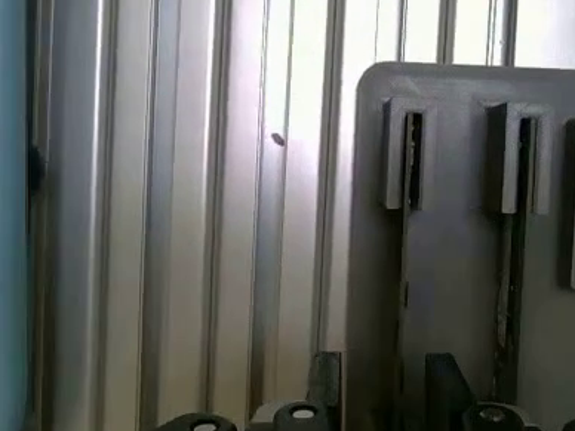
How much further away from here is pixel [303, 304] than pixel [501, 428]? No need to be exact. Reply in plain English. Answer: Relative to pixel [501, 428], pixel [303, 304] is further back by 113 mm.
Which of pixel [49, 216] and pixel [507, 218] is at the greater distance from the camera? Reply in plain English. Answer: When pixel [49, 216] and pixel [507, 218] are compared by camera distance, the farther is pixel [49, 216].
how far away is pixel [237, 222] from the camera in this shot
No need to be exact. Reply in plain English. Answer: The image puts pixel [237, 222] at a depth of 213 mm.
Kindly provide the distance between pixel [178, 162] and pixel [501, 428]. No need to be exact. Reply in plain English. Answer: Going straight from pixel [178, 162] to pixel [501, 428] covers 147 mm.
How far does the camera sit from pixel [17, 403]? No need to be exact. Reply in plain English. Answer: The distance between the lens and pixel [17, 403] is 186 mm.
